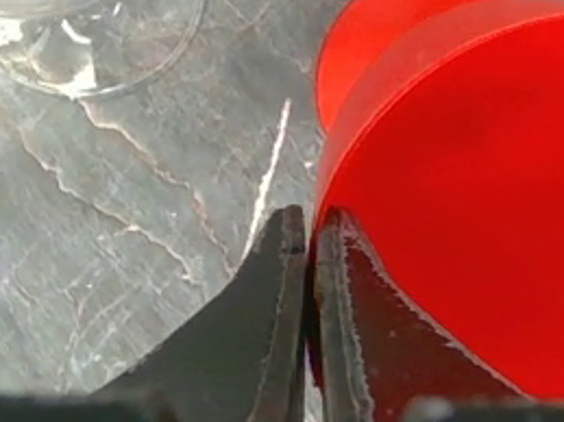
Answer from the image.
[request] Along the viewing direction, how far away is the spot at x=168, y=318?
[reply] 29.8 centimetres.
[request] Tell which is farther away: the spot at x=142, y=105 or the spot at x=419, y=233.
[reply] The spot at x=142, y=105.
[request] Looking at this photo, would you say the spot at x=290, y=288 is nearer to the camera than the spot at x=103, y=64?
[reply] Yes.
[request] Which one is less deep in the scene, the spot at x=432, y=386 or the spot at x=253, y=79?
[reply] The spot at x=432, y=386.
